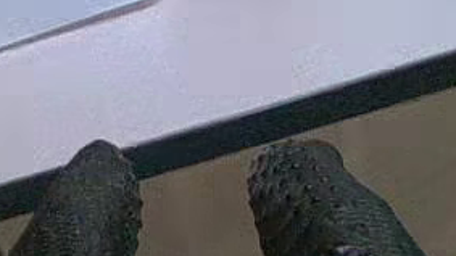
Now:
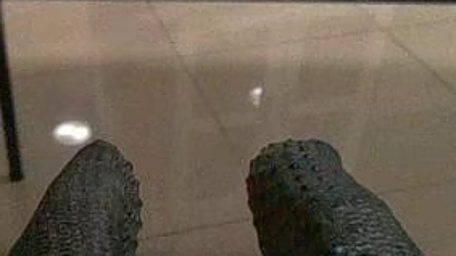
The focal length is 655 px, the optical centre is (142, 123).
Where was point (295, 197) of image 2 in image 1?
on the gripper
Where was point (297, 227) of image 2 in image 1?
on the gripper
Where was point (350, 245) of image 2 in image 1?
on the gripper
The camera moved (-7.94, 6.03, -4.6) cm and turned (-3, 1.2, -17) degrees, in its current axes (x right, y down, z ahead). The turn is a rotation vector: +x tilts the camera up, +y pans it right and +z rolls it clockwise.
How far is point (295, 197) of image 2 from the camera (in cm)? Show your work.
Match in image 1: it moves with the camera, so can't triangulate
Estimated depth ≈ 8.2 cm
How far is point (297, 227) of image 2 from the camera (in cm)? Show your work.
Match in image 1: it moves with the camera, so can't triangulate
Estimated depth ≈ 7.9 cm
